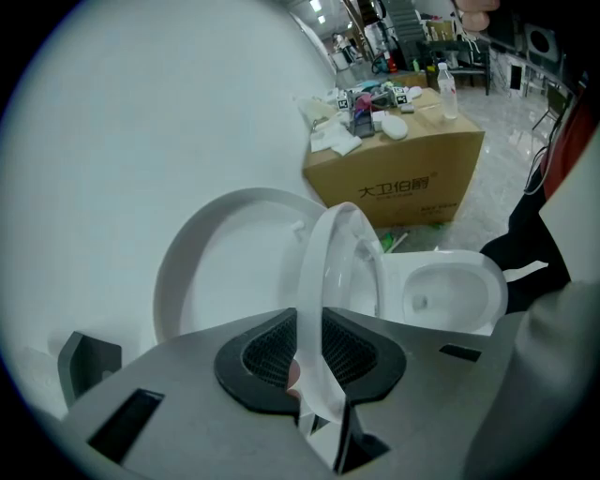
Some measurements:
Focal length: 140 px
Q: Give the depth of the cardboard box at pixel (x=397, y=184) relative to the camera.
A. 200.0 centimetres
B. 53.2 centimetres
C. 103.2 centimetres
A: B. 53.2 centimetres
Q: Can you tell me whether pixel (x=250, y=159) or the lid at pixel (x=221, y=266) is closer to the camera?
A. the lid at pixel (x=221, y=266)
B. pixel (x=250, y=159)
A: A. the lid at pixel (x=221, y=266)
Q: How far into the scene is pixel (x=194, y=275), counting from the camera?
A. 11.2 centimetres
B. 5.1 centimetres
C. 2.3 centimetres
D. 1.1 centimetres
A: A. 11.2 centimetres
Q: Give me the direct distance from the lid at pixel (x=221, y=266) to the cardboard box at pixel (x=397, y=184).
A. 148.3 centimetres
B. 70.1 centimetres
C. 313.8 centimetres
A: B. 70.1 centimetres
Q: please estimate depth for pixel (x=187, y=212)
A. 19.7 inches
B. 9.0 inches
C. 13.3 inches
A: B. 9.0 inches
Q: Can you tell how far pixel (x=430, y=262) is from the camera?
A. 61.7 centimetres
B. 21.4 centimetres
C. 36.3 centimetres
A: C. 36.3 centimetres
